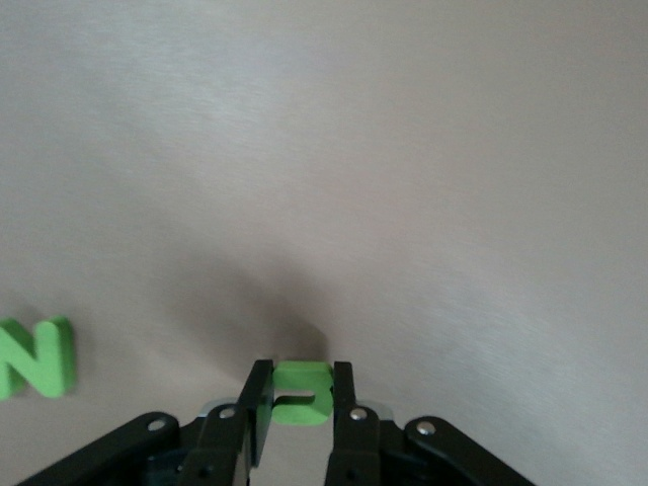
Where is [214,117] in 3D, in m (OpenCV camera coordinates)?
(-0.045, -0.052, 0.157)

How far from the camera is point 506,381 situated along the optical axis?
0.580 ft

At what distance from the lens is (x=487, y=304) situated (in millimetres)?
172

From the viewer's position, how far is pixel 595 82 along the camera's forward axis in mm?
165

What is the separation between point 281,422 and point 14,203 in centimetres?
13.7

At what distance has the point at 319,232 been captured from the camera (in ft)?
0.54

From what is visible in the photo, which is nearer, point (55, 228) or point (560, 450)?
point (55, 228)

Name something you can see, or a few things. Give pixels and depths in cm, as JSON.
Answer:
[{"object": "small green letter", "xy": [303, 401], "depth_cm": 15.3}]

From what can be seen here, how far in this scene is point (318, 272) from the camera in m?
0.17

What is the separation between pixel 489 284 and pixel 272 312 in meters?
0.10

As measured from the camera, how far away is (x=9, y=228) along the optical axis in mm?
156

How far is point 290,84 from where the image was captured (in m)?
0.16

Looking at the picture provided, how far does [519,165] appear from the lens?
16.7 centimetres

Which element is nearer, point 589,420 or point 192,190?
point 192,190

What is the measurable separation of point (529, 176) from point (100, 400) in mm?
206

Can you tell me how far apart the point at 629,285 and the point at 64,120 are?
250 millimetres

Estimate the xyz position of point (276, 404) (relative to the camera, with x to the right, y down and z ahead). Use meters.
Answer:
(-0.020, 0.061, 0.152)
